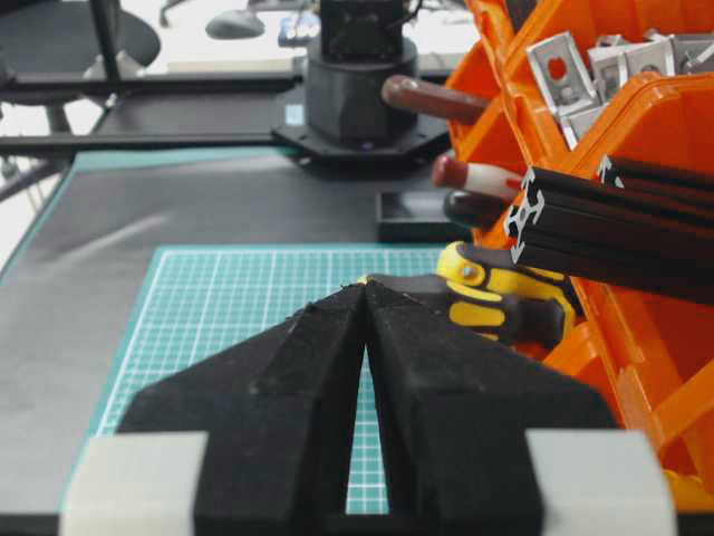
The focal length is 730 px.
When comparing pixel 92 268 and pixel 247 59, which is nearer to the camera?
pixel 92 268

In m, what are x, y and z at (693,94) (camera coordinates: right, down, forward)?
(0.100, -0.054, 0.212)

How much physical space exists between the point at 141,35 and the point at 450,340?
40.53 inches

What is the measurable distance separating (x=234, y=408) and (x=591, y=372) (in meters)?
0.172

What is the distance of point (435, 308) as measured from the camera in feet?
0.978

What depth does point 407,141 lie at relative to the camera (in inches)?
29.70

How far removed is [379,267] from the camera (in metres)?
0.609

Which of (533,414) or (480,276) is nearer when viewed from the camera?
(533,414)

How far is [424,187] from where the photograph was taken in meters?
0.712

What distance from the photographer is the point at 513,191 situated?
40.7 cm

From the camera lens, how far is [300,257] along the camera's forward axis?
0.622 m

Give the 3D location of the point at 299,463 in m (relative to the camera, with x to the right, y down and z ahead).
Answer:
(-0.005, 0.019, 0.075)

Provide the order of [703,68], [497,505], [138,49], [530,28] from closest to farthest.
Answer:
[497,505] < [703,68] < [530,28] < [138,49]

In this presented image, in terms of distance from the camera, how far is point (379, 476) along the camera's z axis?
1.450ft

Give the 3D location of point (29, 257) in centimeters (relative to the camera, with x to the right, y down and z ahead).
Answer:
(-28.2, -1.9, 63.2)

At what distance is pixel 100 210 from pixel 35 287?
0.390 ft

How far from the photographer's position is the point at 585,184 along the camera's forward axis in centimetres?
19.7

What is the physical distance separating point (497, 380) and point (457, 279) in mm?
244

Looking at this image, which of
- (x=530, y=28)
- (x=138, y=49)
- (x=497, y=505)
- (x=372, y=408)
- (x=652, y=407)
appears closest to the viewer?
(x=497, y=505)

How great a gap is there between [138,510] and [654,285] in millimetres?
172

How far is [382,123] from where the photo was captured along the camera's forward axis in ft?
2.439

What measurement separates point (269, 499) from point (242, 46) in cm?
104.4

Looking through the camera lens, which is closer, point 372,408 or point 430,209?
point 372,408
